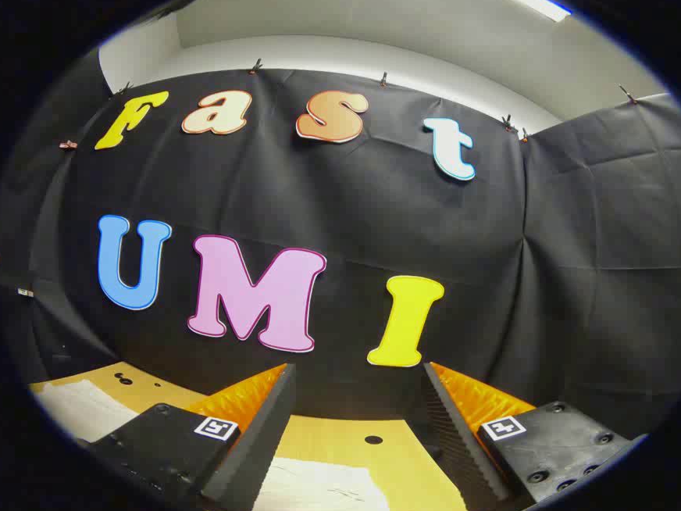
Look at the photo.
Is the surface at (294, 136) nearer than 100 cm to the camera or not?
yes
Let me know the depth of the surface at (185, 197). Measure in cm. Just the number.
56.9
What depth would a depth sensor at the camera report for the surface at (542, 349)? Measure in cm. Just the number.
52.5
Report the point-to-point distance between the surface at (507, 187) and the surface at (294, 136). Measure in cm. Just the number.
70.7
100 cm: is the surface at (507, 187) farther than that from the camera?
no
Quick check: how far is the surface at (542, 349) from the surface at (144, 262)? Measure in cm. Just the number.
121.4
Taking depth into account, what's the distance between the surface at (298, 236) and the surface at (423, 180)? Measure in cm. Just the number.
38.2
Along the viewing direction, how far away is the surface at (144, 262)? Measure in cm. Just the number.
55.1
